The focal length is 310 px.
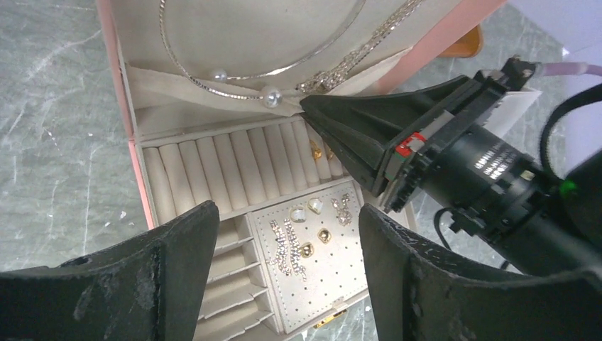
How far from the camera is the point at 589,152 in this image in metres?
0.661

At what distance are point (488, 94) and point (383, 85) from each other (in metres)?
0.100

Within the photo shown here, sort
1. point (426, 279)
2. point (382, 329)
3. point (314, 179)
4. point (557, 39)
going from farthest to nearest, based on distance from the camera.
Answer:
point (557, 39), point (314, 179), point (382, 329), point (426, 279)

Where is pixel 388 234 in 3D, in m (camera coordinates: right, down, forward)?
(0.030, 0.021, 0.102)

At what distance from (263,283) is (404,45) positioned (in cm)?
20.4

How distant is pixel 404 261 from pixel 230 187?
0.562 feet

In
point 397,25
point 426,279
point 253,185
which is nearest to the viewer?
point 426,279

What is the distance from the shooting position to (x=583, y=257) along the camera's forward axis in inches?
6.09

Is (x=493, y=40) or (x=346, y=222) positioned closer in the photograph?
(x=346, y=222)

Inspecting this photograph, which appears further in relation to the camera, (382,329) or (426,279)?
(382,329)

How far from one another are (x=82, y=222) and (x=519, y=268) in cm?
31.3

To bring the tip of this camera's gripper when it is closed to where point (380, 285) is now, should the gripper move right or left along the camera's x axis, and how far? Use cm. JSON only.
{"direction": "right", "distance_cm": 3.5}

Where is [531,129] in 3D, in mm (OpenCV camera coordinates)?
(452, -83, 592)

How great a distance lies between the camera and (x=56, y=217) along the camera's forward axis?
0.778 ft

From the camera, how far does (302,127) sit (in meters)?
0.270

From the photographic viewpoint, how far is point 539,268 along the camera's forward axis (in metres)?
0.166

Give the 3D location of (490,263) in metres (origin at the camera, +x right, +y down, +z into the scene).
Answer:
(0.307, 0.147, 0.489)

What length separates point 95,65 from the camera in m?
0.259

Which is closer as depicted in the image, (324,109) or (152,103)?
(152,103)

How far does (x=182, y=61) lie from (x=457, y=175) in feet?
0.560

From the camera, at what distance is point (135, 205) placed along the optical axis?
0.264 meters

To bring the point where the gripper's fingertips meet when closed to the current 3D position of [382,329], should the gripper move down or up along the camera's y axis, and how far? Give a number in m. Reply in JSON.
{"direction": "down", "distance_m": 0.039}

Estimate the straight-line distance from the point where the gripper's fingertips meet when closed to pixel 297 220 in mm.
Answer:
104

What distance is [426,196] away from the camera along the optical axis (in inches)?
17.07

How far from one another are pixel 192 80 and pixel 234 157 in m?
0.076

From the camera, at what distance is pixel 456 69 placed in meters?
0.497

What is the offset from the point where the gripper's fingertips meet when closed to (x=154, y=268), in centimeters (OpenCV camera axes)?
(-3.5, 0.9, -6.4)
